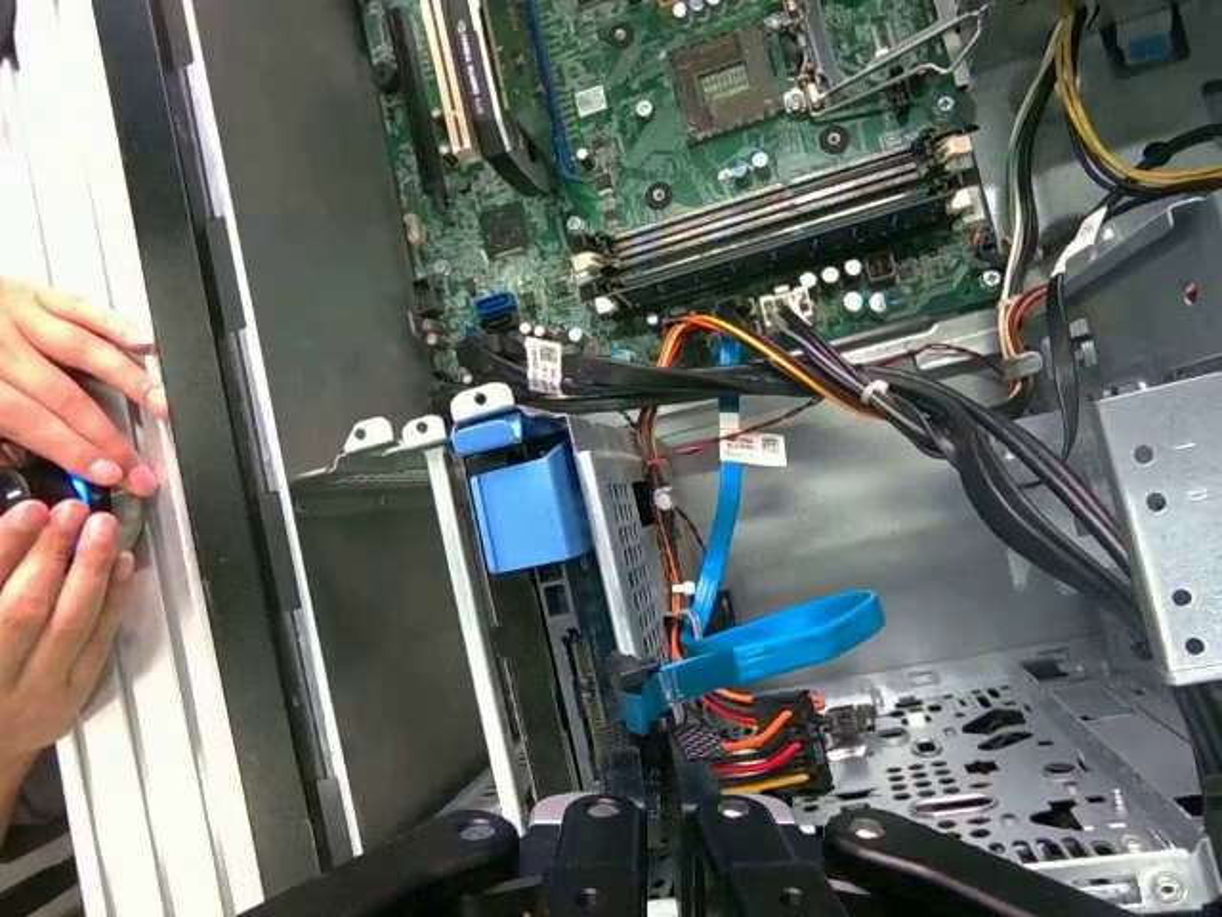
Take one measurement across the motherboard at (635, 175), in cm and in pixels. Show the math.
True size ≈ 24.7 cm
Edges: (399, 193), (970, 150)
Size in the image = sqrt((970 - 399)^2 + (193 - 150)^2) = 573 px
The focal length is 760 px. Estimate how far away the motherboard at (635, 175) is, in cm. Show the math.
Distance = focal length * true size / size in the image = 760 * 24.7 / 573 = 32.8 cm
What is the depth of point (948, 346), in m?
0.30
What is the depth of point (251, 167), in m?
0.23
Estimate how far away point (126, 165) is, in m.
0.20
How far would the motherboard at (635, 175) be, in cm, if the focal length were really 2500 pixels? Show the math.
Distance = focal length * true size / size in the image = 2500 * 24.7 / 573 = 107.8 cm
